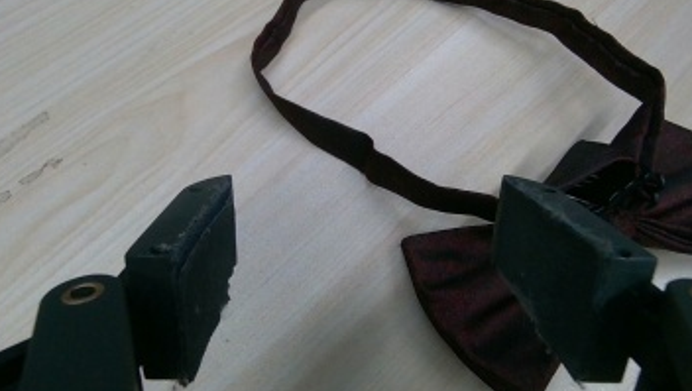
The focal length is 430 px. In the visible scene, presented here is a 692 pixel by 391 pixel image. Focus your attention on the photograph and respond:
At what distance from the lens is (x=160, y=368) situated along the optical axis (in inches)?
2.82

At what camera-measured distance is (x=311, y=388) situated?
13.4 cm

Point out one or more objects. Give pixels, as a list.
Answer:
- bow tie (669, 203)

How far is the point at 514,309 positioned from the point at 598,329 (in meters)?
0.064

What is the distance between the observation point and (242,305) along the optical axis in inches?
5.69

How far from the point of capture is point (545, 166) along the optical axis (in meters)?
0.163

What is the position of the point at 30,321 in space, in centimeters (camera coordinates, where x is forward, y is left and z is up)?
(14.4, 11.0, -4.4)

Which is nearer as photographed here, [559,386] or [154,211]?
[559,386]

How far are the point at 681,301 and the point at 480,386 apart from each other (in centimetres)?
8.1

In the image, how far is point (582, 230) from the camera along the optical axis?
0.075 m

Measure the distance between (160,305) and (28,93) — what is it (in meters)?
0.177

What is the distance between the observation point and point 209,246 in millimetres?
82

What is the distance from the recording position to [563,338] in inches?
3.11

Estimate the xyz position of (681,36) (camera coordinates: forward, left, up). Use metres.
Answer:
(0.185, -0.143, 0.068)

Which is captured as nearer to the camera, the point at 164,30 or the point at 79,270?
the point at 79,270

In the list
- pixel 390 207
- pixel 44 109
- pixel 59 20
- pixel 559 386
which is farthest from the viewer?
pixel 59 20

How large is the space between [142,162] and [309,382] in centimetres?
10.7

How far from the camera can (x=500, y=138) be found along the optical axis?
168 millimetres
